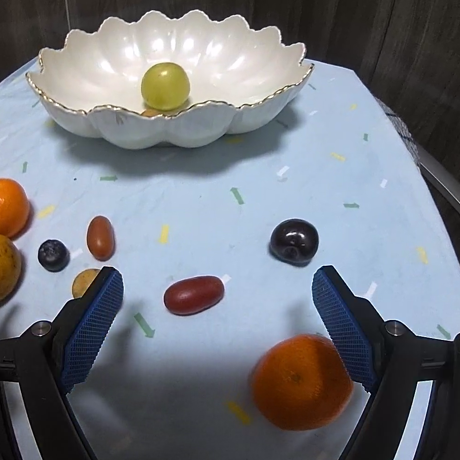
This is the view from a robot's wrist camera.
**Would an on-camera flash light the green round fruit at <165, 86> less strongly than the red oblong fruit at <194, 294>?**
yes

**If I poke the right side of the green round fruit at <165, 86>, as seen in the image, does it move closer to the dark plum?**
no

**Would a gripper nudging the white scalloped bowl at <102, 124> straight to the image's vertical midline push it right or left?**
right

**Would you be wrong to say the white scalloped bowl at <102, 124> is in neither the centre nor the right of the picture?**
no

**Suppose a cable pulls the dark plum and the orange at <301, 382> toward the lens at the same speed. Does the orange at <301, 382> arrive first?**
yes

